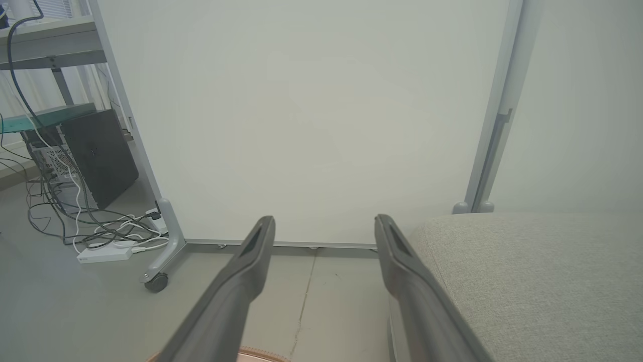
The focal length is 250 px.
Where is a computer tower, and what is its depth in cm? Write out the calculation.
Location: (88, 134)
Opposite edges: (66, 119), (102, 209)
Apparent span = sqrt((102 - 66)^2 + (209 - 119)^2) = 97 px
Actual span: about 45.8 cm
Distance from the camera = focal length * actual span / apparent span = 250 * 45.8 / 97 = 118.0 cm
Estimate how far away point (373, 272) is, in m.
0.82
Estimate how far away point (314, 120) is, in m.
0.65
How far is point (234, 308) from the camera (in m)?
0.07
